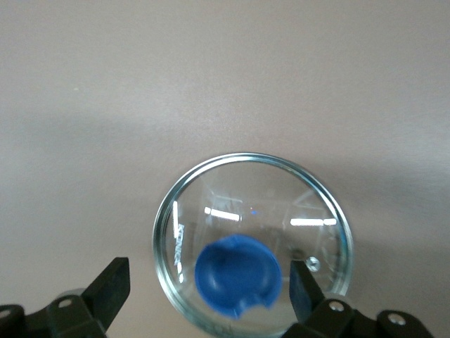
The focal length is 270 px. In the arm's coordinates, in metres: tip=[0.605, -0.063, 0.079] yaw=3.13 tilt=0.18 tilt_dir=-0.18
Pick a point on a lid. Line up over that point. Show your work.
Lid: at (244, 214)
Going straight down, the gripper lands at: (221, 256)
Error right in the picture ≈ 0.011 m
Error up in the picture ≈ 0.021 m
Picture right, in the arm's axes = (cos(yaw), sin(yaw)) = (cos(3.13), sin(3.13)) = (-1.000, 0.012)
Picture up, in the arm's axes = (-sin(yaw), cos(yaw)) = (-0.012, -1.000)
Move = error right × picture right + error up × picture up = 0.011 × (-1.000, 0.012) + 0.021 × (-0.012, -1.000) = (-0.011, -0.021) m
Target = tip + move = (0.605, -0.063) + (-0.011, -0.021) = (0.594, -0.084) m
Distance to move = √((-0.011)² + (-0.021)²) = 0.024 m
Lined up before the move (within 0.02 m)? 0.024 ≥ 0.02, so no
